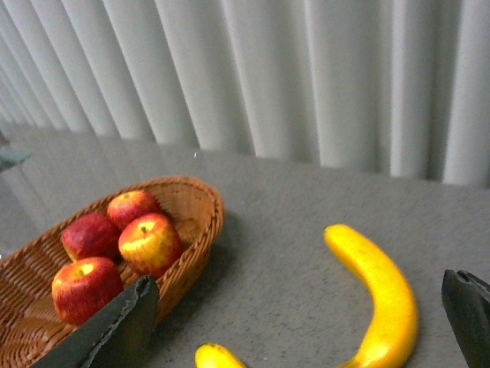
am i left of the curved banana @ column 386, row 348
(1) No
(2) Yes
2
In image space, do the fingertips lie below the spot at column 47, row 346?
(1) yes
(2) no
2
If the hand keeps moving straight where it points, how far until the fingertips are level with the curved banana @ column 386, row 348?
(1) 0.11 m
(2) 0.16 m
1
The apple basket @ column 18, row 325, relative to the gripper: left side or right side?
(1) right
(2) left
2
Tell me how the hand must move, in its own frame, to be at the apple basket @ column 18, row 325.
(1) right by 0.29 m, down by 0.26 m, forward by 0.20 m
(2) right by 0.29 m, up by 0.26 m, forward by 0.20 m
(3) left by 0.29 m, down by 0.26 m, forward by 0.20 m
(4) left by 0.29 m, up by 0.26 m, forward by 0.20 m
3
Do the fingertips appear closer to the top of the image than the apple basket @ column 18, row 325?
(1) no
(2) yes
2
